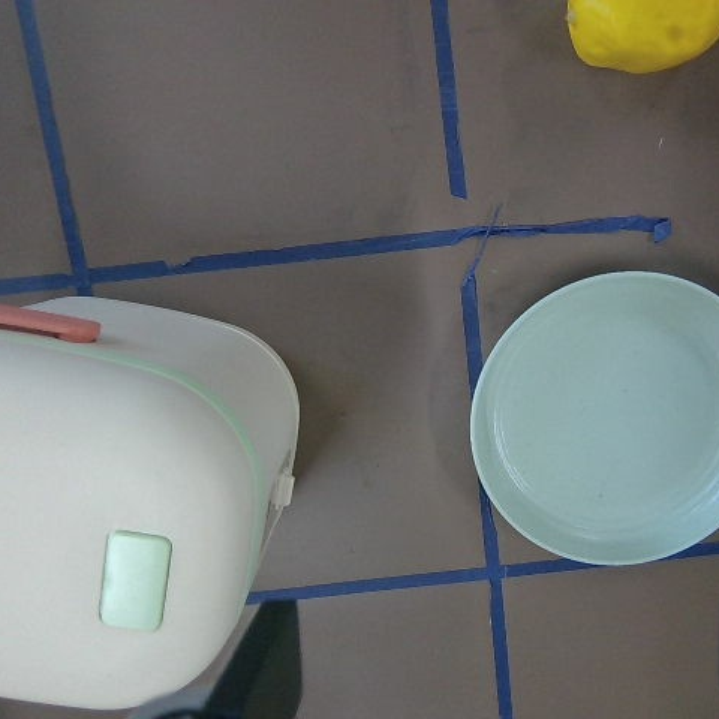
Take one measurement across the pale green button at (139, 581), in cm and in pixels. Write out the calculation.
Real size ≈ 2.6 cm
Opposite edges: (104, 577), (166, 584)
Apparent size = √((166 − 104)² + (584 − 577)²) = 62 px
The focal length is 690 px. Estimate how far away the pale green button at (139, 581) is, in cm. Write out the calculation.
Distance from the camera = focal length × real size / apparent size = 690 × 2.6 / 62 = 28.9 cm
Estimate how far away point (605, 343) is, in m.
0.454
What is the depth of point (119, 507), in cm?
28.3
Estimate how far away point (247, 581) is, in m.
0.323
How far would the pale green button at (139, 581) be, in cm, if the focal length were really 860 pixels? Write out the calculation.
Distance from the camera = focal length × real size / apparent size = 860 × 2.6 / 62 = 36.1 cm
